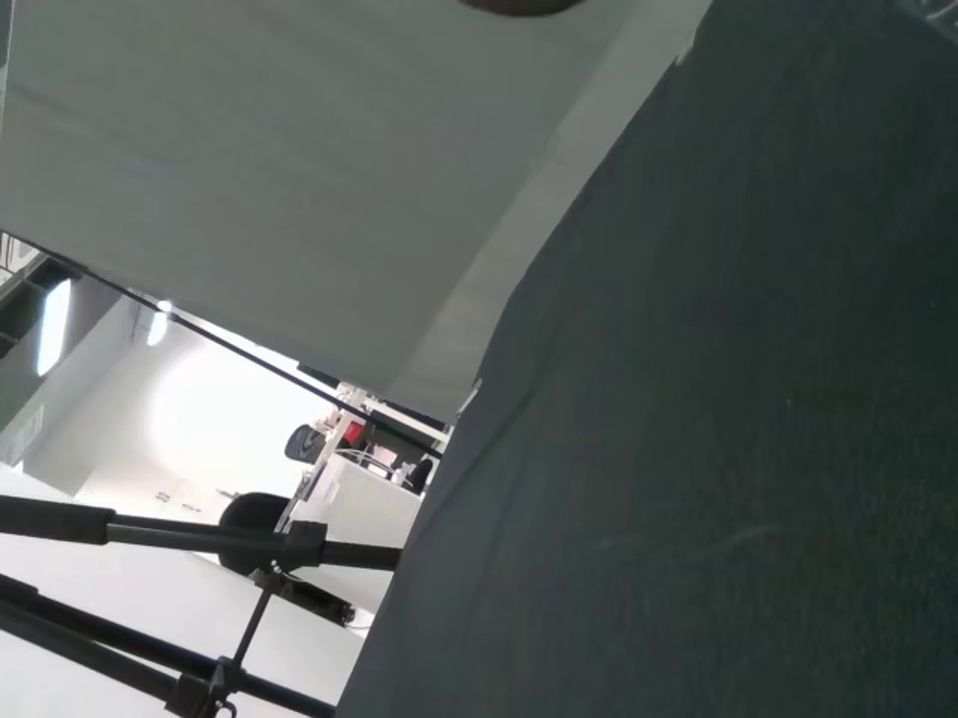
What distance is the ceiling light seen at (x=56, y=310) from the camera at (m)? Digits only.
6.142
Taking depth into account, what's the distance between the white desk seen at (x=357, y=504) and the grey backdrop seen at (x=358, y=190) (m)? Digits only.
1.061
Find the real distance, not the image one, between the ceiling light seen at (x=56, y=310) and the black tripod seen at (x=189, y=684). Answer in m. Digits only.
5.950
